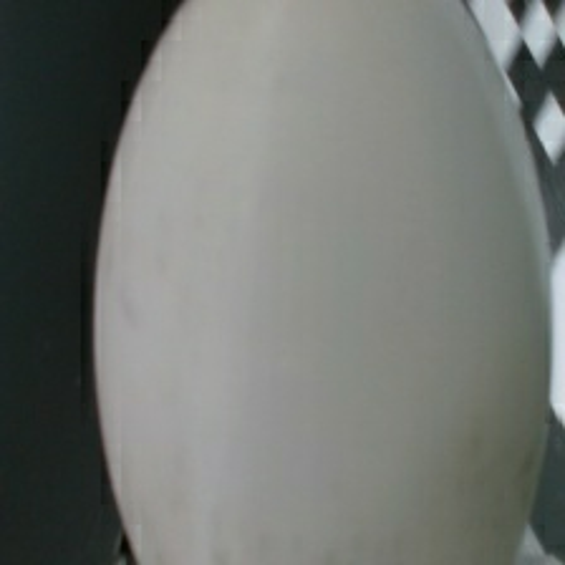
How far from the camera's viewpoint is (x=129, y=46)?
0.096m

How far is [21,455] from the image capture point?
111 millimetres

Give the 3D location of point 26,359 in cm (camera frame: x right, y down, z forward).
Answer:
(-7.0, 1.2, 10.7)

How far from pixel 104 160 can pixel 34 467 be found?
0.054m

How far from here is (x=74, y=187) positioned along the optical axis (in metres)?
0.101

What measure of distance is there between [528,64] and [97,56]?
0.348 ft

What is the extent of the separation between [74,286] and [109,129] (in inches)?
1.00

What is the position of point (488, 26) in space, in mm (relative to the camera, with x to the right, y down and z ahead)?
(49, -35, 98)

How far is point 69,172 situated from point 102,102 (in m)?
0.013

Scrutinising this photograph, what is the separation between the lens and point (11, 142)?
9.9 cm

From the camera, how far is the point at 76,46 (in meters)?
0.096

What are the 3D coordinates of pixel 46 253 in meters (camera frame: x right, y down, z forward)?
(-0.062, -0.004, 0.103)

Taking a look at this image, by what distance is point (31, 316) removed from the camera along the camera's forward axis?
106mm

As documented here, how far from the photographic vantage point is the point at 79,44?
0.096 m

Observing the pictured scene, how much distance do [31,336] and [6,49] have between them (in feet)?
0.135

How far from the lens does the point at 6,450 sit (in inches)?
4.37

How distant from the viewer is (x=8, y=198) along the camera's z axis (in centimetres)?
10.1
